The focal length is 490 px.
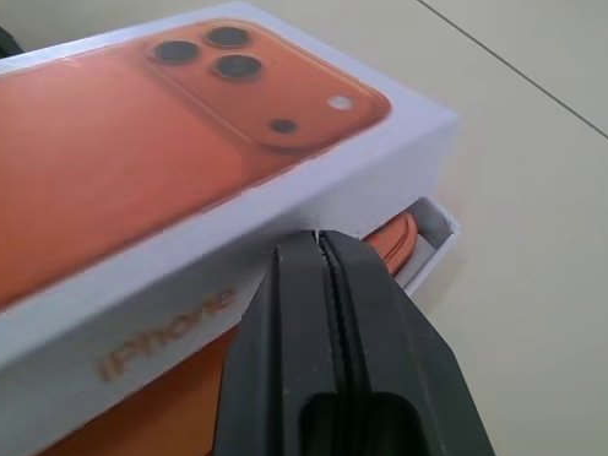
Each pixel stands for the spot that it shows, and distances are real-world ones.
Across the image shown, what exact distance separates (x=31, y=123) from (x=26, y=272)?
0.045 m

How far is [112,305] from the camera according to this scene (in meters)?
0.079

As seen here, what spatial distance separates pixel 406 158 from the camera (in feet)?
0.400

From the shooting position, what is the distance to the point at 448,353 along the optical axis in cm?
6.7

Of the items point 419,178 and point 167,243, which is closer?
point 167,243

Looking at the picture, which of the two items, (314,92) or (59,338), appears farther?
(314,92)

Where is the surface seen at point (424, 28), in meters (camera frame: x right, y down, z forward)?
(0.061, -0.101, 0.246)

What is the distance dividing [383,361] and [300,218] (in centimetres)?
4.6

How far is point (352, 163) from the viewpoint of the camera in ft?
0.363

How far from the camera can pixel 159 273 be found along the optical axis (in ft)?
0.273

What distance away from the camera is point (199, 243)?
88 mm

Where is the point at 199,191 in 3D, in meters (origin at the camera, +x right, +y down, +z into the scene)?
(-0.022, -0.007, 0.098)

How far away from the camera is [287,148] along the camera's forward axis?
0.112 meters

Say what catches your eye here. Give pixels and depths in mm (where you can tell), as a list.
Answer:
- white box (441, 238): 156 mm
- uncovered phone (386, 243)

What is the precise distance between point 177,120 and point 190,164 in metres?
0.018

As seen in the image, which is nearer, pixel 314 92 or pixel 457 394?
pixel 457 394

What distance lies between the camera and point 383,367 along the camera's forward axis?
0.061 meters

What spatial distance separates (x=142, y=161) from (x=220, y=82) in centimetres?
3.9
